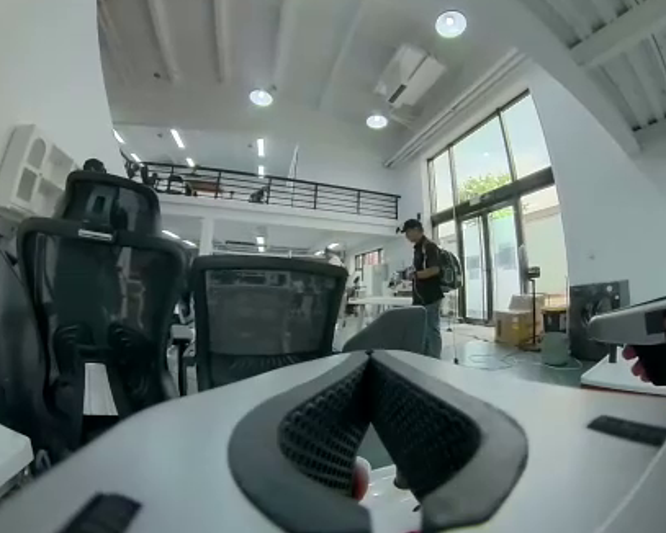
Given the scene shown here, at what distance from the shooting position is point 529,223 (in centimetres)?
345.3

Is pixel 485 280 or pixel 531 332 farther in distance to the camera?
pixel 485 280

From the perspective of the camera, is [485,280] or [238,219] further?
[238,219]

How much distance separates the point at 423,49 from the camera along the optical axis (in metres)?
3.392

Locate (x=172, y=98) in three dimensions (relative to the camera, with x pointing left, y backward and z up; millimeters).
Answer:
(3706, -4323, 3591)

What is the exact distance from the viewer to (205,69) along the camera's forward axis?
13.448 ft

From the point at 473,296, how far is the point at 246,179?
5.796 metres

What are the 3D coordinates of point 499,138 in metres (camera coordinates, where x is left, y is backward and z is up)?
(-3.283, -3.812, 2.495)

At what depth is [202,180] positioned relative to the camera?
523.8cm

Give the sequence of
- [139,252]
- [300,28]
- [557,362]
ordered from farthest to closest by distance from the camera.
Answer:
1. [300,28]
2. [557,362]
3. [139,252]

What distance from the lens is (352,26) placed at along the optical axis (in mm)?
3124

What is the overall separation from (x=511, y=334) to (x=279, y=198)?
17.882ft

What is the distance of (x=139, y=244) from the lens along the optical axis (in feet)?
1.934

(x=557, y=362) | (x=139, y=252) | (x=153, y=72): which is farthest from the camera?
(x=153, y=72)

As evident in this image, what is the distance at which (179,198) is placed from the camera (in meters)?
4.858

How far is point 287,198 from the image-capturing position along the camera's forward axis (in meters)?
5.866

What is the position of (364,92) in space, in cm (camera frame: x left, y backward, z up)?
(-63.9, -475.0, 395.3)

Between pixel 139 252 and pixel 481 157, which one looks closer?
pixel 139 252

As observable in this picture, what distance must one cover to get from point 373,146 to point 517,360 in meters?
5.989

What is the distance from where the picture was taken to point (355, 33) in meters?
3.317

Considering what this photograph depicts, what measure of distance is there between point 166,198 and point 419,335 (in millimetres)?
5745

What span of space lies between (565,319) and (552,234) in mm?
1496

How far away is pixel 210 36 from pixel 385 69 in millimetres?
3519
